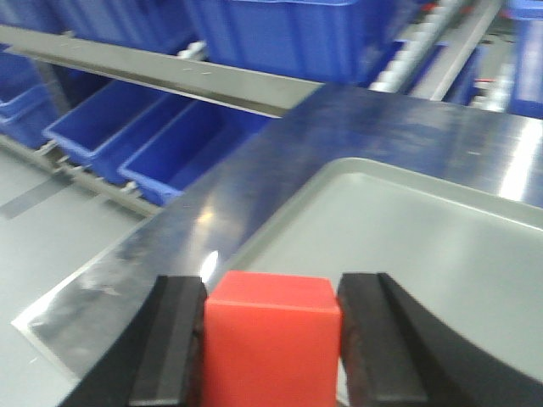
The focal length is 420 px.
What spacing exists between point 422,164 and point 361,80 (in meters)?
0.274

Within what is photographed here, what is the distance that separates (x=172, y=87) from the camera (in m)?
0.946

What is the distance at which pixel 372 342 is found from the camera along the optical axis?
90 mm

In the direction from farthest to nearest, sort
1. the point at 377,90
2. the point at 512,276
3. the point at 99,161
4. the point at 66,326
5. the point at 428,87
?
the point at 99,161
the point at 377,90
the point at 428,87
the point at 66,326
the point at 512,276

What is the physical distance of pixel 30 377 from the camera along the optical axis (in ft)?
3.810

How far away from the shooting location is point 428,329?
3.39 inches

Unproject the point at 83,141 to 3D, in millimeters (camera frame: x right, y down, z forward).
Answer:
(-661, -173, 1499)

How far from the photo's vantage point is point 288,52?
71.9 cm

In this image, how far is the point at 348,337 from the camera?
0.098 metres

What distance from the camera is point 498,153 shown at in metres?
0.461

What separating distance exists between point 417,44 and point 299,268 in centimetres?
52.5

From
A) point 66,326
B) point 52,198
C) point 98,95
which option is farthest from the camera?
point 52,198

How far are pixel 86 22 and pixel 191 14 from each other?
35.5 centimetres

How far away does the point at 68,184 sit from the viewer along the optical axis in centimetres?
182.7

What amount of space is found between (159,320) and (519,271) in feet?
1.102

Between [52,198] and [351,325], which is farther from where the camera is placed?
[52,198]

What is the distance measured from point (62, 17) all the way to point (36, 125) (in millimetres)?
723

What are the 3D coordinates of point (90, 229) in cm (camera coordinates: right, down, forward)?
(-66.4, 14.4, 156.2)

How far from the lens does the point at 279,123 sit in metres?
0.606

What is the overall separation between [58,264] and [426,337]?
5.096 ft

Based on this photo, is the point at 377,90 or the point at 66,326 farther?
the point at 377,90

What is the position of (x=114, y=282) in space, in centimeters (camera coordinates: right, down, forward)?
(-15.0, 8.9, 41.0)

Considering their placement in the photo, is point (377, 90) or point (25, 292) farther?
point (25, 292)
